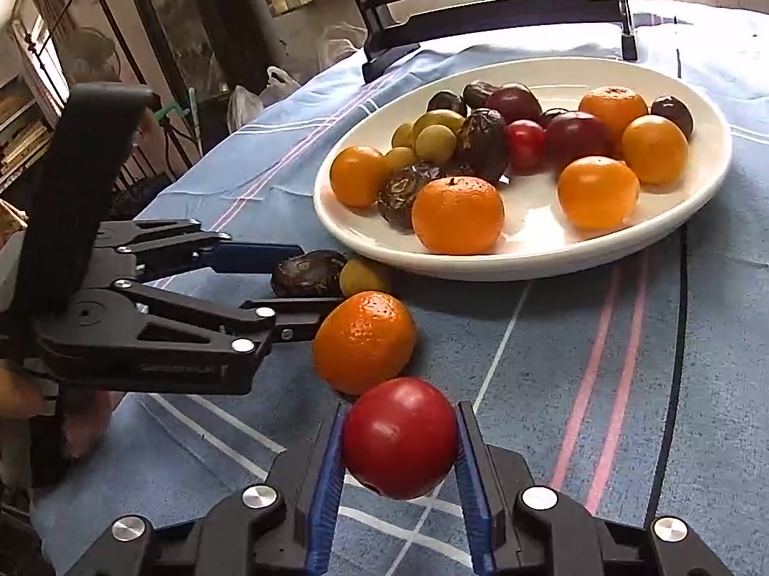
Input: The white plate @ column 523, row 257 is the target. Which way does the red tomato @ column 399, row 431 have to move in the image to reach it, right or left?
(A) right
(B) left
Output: A
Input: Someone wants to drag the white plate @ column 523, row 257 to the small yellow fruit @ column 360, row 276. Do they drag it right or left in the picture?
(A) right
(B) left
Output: B
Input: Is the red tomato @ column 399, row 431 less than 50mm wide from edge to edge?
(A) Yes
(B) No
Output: A
